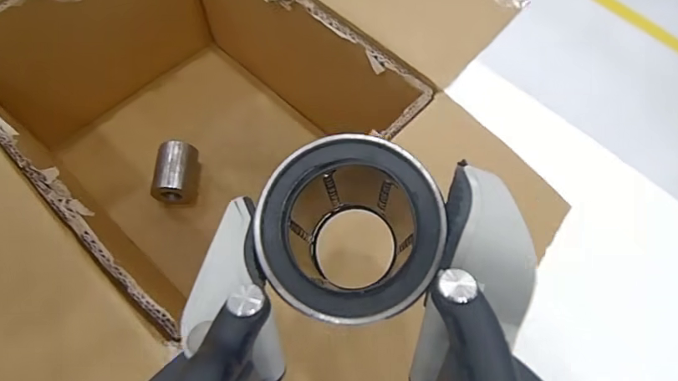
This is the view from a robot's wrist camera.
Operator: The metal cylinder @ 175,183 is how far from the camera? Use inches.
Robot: 14.4
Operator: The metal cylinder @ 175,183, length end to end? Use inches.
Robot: 2.3
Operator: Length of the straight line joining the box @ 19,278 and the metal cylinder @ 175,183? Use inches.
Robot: 6.8
